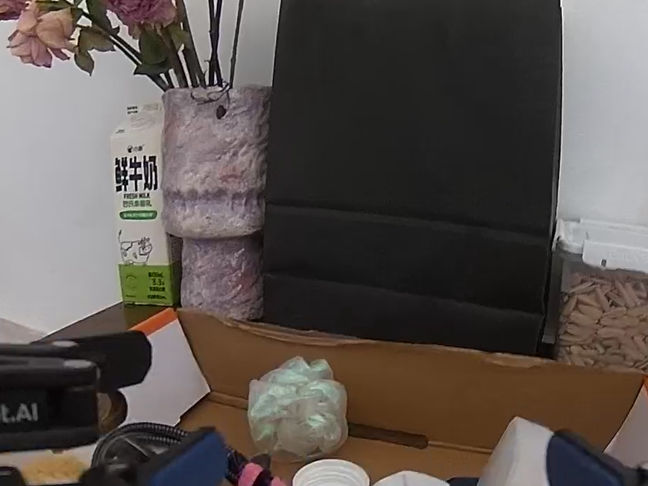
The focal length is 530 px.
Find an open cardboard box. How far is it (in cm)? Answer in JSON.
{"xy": [422, 372], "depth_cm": 32.6}
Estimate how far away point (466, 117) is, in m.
0.39
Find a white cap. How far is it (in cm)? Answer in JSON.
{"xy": [331, 482], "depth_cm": 27.6}
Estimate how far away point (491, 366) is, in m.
0.31
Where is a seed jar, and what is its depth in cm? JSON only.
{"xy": [611, 294], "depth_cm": 38.8}
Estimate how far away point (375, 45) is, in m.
0.40
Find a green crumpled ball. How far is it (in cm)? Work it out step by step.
Pixel: (298, 408)
Opposite edges: (297, 357), (297, 457)
Size in the image = 457 − 357 = 100 px
Physical size ≈ 6.1 cm
Depth = focal length × physical size ÷ size in the image = 530 × 6.1 ÷ 100 = 32.3 cm
